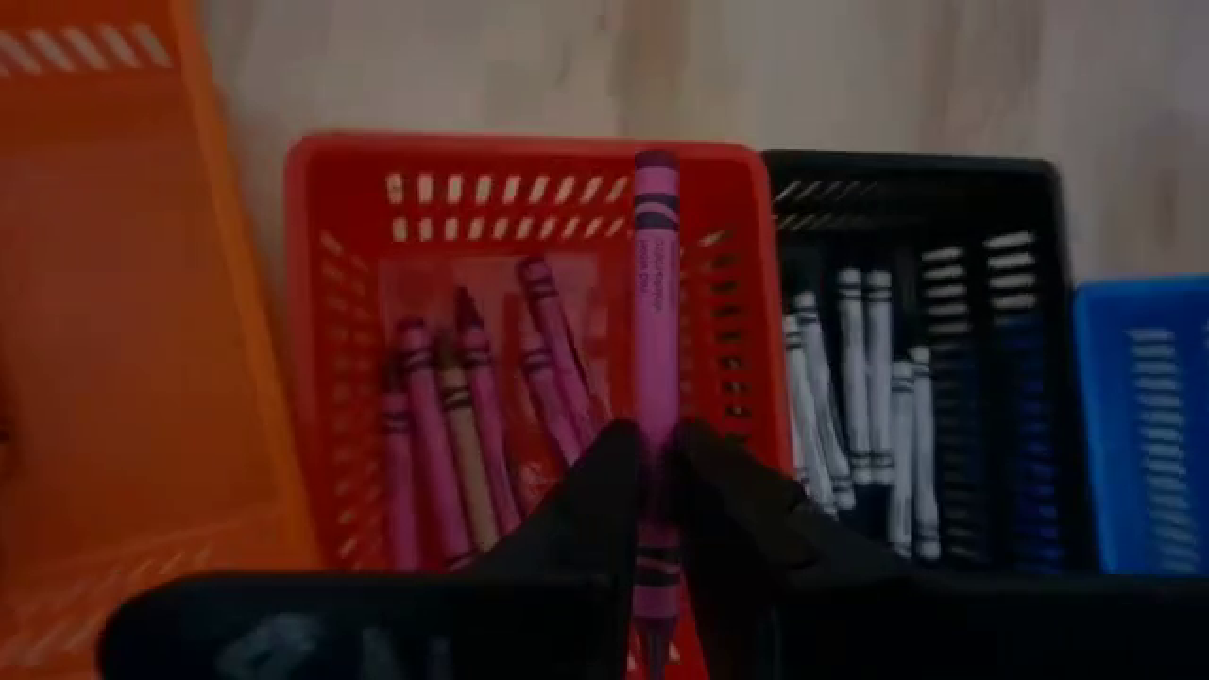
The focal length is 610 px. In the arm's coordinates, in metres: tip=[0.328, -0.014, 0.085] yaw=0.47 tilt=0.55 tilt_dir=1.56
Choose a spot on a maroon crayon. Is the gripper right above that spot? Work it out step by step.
Maroon crayon: at (654, 284)
Where the gripper would land: (567, 442)
Offset right in the picture: about -0.006 m (as if seen from straight overhead; perspective puts the point's pixel right of the landing spot)
Offset up in the picture: about 0.028 m
Picture right, in the arm's axes = (cos(yaw), sin(yaw)) = (cos(0.47), sin(0.47)) = (0.892, 0.453)
Picture up, in the arm's axes = (-sin(yaw), cos(yaw)) = (-0.453, 0.892)
Move = offset right * picture right + offset up * picture up = -0.006 * (0.892, 0.453) + 0.028 * (-0.453, 0.892) = (-0.018, 0.022) m
New position = tip + move = (0.328, -0.014) + (-0.018, 0.022) = (0.310, 0.008) m
Distance to move = sqrt((-0.018)^2 + 0.022^2) = 0.028 m
Lined up (within 0.02 m)? 0.028 >= 0.02, so no
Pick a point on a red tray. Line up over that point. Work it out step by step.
Red tray: at (340, 208)
Where the gripper would land: (567, 442)
Offset right in the picture: about -0.064 m
Offset up in the picture: about 0.056 m
Picture right, in the arm's axes = (cos(yaw), sin(yaw)) = (cos(0.47), sin(0.47)) = (0.892, 0.453)
Picture up, in the arm's axes = (-sin(yaw), cos(yaw)) = (-0.453, 0.892)
Move = offset right * picture right + offset up * picture up = -0.064 * (0.892, 0.453) + 0.056 * (-0.453, 0.892) = (-0.082, 0.021) m
New position = tip + move = (0.328, -0.014) + (-0.082, 0.021) = (0.246, 0.007) m
Distance to move = sqrt((-0.082)^2 + 0.021^2) = 0.085 m
Already lined up (within 0.02 m)? 0.085 >= 0.02, so no
